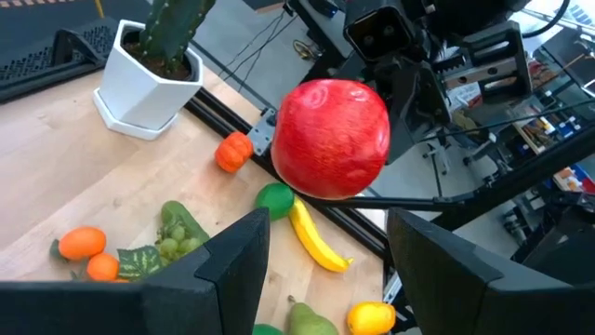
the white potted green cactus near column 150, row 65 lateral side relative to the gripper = Left.
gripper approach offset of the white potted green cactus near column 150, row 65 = 367 mm.
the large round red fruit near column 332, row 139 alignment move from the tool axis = Right 7 mm and up 15 mm.
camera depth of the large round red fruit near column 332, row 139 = 166 mm.
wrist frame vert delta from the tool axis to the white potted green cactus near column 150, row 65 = Up 50 mm.
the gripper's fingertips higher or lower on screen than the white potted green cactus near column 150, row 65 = Lower.
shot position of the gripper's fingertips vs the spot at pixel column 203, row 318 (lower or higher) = Higher.
